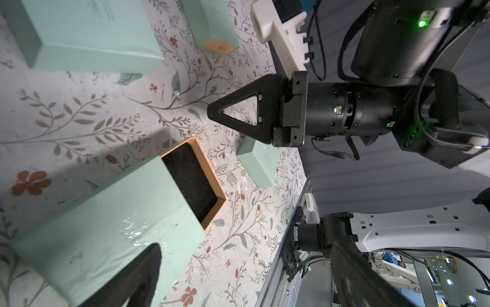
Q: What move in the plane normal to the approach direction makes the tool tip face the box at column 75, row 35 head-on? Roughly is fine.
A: 119mm to the left, 103mm up.
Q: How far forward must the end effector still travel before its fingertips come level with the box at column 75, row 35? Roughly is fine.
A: Approx. 81mm.
